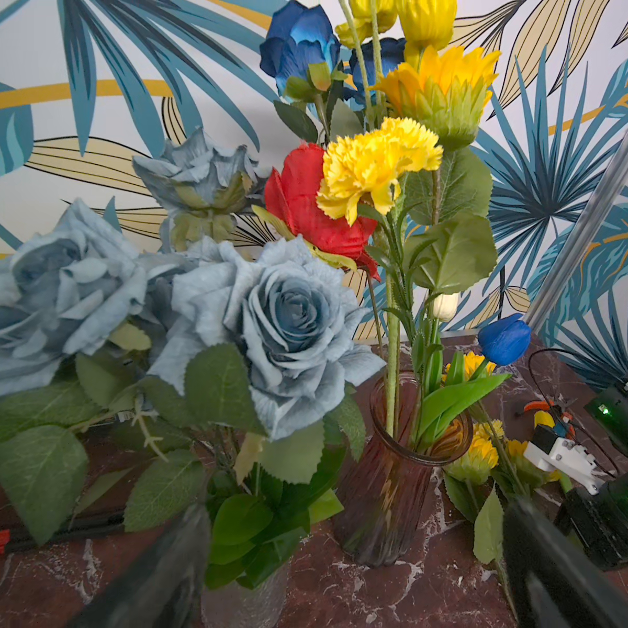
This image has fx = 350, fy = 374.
Counting only the direction the gripper points, the yellow flower is ahead of the jaw tips by 124 mm.
Pointing the fingers straight at the yellow flower calls for a shift of 10 mm right and 71 mm up.
Centering the tool tip on the sunflower calls for a sideways translation of 51 mm right.
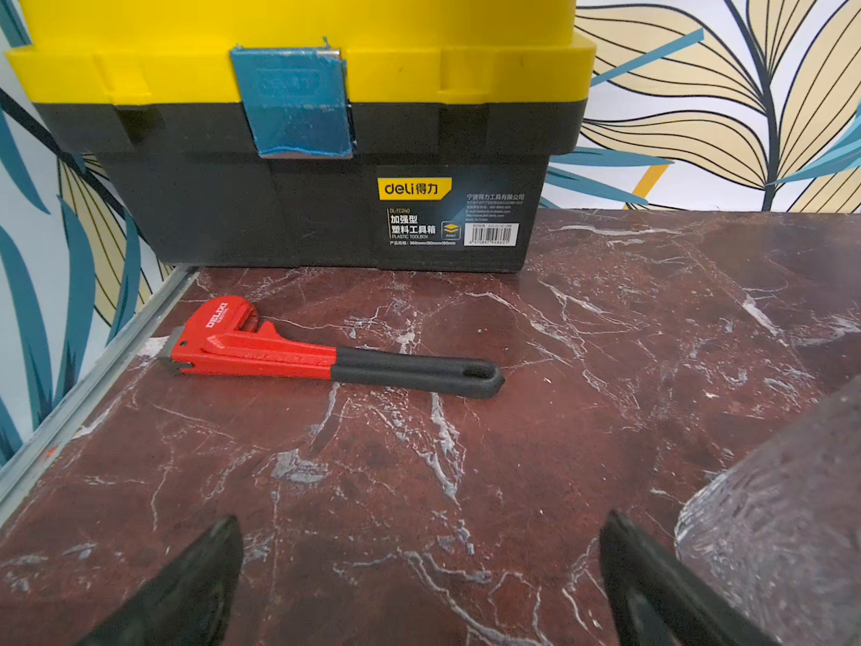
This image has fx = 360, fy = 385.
Counting only the direction the gripper points, the wrench @ 252,351 is ahead of the jaw tips by 145 mm.
Centering the tool tip on the wrench @ 252,351 calls for a sideways translation of 113 mm left.
